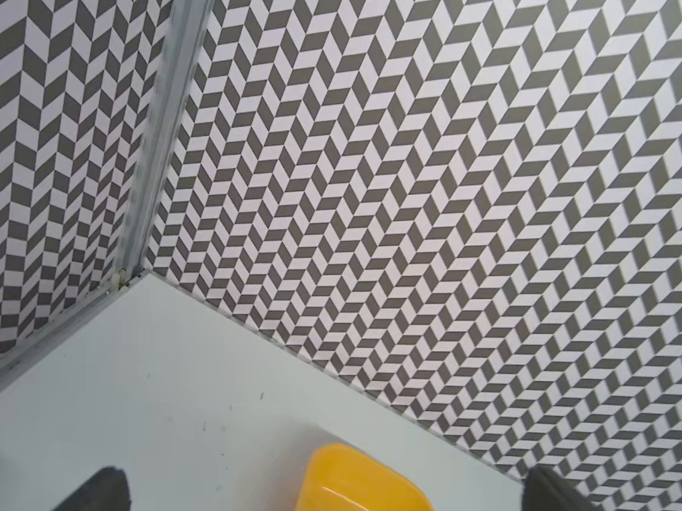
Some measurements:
### The spot at pixel <356, 270> — depth?
621 millimetres.

### camera distance: the spot at pixel <48, 384> less than the spot at pixel <607, 316>? Answer yes or no.
Yes.

### Check: the spot at pixel <391, 234> nearer than 500 millimetres to camera? Answer yes or no.
No.

